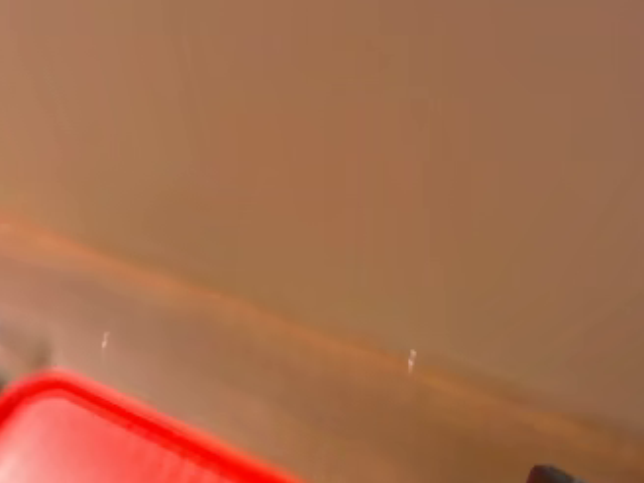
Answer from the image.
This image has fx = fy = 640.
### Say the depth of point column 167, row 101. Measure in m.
Approximately 0.512 metres.

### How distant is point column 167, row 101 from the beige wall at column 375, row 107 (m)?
Approximately 0.175 metres.

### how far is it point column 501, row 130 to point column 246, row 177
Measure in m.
Approximately 0.204 metres.

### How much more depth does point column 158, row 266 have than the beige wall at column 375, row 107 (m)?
Approximately 0.207 metres.

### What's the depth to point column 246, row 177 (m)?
Approximately 0.530 metres.

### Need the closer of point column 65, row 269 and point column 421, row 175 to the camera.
Point column 421, row 175.

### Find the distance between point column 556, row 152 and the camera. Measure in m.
Approximately 0.420 metres.

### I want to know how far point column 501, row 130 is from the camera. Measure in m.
Approximately 0.425 metres.

